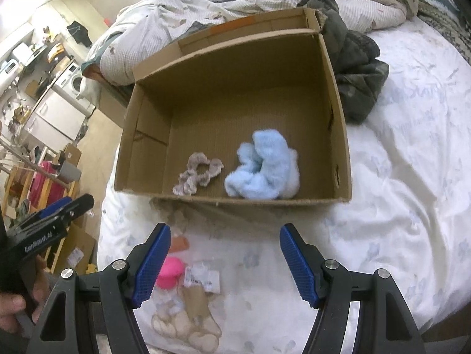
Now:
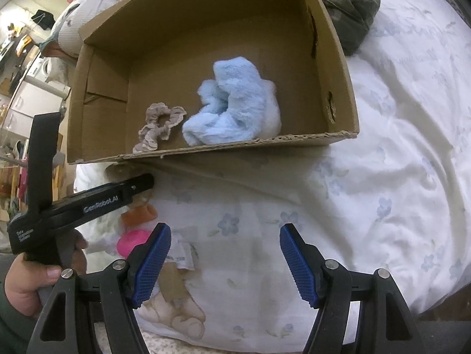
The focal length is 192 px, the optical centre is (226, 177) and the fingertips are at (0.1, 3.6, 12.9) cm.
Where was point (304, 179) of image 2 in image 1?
[313, 228]
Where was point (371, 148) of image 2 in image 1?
[366, 204]
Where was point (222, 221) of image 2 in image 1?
[246, 256]
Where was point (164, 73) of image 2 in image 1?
[205, 126]
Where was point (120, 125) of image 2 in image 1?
[160, 164]
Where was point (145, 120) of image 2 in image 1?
[186, 165]
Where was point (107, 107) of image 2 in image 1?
[151, 146]
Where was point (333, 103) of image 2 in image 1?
[339, 173]
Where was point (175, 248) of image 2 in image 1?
[204, 274]
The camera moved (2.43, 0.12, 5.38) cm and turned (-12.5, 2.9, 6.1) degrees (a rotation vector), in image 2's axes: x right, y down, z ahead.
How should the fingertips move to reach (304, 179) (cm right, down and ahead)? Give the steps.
Same point in image 1: (313, 228)
Lens distortion: too large to triangulate
Estimated depth ≈ 14.5 cm
Right of the camera ≈ 6.3 cm
Down from the camera ≈ 0.1 cm
From the fingertips = (right, down, depth) − fingertips = (6.3, 0.1, 14.5) − (0.1, 3.6, 12.9) = (6.2, -3.5, 1.6) cm
Is that point where the fingertips would close? no
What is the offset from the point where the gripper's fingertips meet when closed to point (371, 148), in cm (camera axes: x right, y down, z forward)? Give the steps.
Same point in image 1: (366, 204)
Lens distortion: too large to triangulate
Estimated depth ≈ 13.7 cm
Right of the camera ≈ 13.2 cm
Down from the camera ≈ -2.6 cm
From the fingertips = (right, down, depth) − fingertips = (13.2, -2.6, 13.7) − (0.1, 3.6, 12.9) = (13.1, -6.2, 0.8) cm
Is that point where the fingertips would close? no
